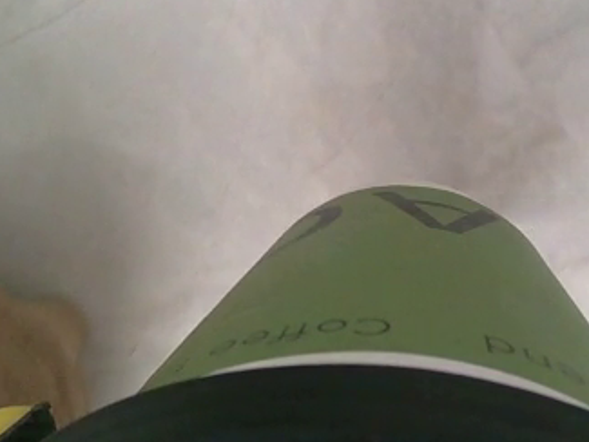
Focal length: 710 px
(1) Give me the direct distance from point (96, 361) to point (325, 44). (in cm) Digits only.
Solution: 12.7
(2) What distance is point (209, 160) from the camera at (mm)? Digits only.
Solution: 215
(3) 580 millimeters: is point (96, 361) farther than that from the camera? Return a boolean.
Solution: False
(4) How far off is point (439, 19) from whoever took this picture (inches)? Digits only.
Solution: 7.5
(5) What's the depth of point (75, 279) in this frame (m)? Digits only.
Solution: 0.234
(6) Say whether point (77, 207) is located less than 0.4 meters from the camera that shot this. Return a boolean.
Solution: True
